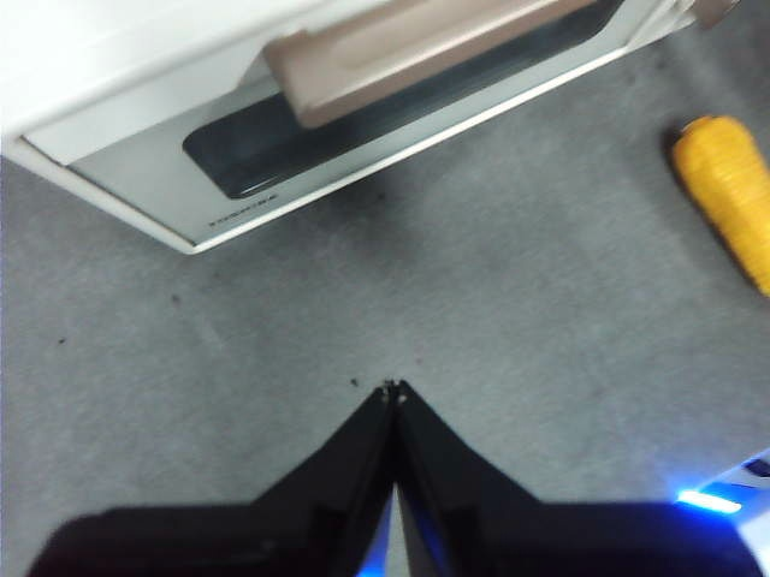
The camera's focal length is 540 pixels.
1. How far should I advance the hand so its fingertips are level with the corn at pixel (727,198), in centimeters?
Along the gripper's pointing direction, the corn at pixel (727,198) lies ahead of the fingertips by 23.7 cm.
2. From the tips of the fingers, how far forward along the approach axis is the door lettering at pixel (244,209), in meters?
Along the gripper's pointing direction, the door lettering at pixel (244,209) lies ahead of the fingertips by 0.184 m.
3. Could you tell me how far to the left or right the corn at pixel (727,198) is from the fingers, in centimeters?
In the left-right direction, the corn at pixel (727,198) is displaced from the claw by 20.7 cm right.
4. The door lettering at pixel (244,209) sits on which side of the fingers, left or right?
The lateral correction needed for the door lettering at pixel (244,209) is to the left.
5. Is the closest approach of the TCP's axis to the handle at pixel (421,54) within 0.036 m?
no
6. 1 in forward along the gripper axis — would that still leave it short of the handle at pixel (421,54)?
yes
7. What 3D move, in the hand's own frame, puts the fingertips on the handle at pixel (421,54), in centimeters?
Using the gripper's own axes, the move from the fingertips to the handle at pixel (421,54) is 0.8 cm right, 8.0 cm up and 7.9 cm forward.
